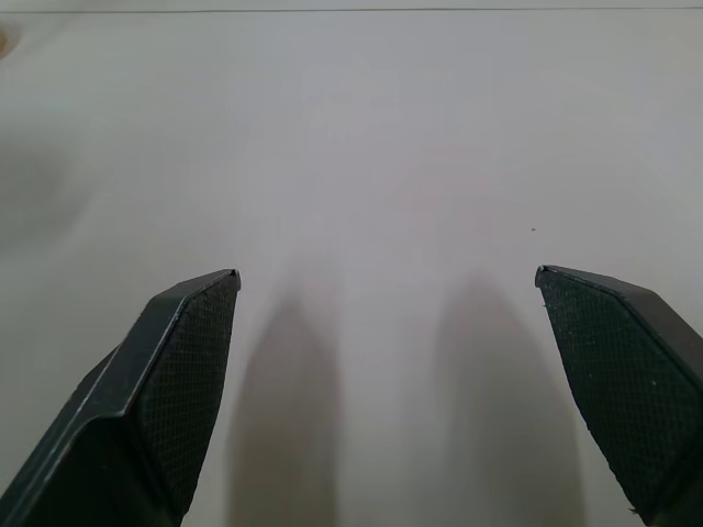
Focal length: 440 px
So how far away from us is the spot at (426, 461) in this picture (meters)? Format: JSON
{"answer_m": 0.095}
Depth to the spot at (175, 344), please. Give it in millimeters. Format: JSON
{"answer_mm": 67}
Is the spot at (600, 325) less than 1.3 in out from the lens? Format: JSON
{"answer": false}
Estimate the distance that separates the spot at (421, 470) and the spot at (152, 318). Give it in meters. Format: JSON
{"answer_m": 0.065}
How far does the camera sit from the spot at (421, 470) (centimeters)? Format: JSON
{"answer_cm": 9.4}
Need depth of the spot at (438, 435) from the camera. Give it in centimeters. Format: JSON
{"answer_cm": 9.9}
